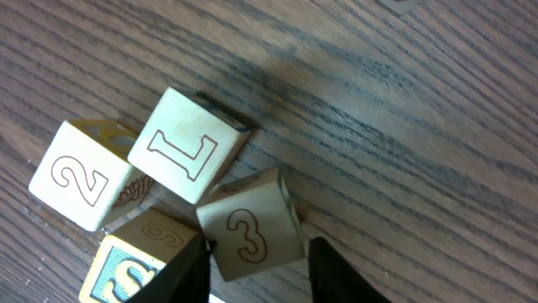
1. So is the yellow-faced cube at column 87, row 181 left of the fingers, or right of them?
Left
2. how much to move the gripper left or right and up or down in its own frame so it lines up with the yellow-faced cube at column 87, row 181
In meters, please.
Left by 0.063 meters, up by 0.022 meters
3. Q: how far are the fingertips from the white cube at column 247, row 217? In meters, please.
About 0.014 meters
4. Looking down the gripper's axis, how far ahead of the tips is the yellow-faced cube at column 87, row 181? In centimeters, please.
About 1.0 centimeters
